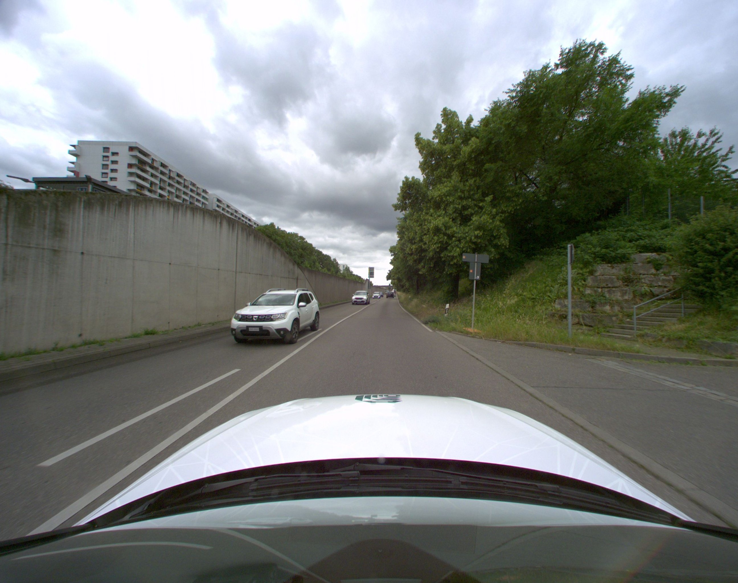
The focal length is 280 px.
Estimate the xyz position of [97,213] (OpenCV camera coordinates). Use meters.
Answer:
(-6.97, -1.90, 6.96)

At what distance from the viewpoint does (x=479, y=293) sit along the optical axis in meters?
16.0

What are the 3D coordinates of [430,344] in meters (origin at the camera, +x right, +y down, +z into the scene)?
(1.63, 1.54, 7.95)

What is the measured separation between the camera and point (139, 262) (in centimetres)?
813

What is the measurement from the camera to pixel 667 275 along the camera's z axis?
10721 millimetres

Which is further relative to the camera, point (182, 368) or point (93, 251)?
point (93, 251)

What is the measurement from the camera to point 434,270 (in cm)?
1691

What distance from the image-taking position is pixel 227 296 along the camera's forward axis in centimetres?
1245

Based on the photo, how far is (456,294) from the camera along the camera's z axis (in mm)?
18377

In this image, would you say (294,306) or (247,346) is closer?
(247,346)

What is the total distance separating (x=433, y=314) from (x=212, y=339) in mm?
10549

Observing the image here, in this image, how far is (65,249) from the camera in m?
6.29

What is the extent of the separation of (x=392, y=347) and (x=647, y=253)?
1170 cm

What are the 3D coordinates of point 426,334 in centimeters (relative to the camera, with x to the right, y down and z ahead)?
(186, 155, 971)

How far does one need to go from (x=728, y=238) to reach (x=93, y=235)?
1652 centimetres

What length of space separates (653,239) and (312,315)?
1436 cm

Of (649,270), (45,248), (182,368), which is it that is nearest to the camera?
(182,368)

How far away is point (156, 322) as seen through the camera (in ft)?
28.9

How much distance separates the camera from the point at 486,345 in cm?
780

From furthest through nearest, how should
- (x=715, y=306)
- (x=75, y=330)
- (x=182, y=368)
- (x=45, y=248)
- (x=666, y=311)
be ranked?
(x=666, y=311), (x=715, y=306), (x=75, y=330), (x=45, y=248), (x=182, y=368)

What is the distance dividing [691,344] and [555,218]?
995cm

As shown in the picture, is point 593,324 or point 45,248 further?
point 593,324

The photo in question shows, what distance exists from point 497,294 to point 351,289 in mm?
33955
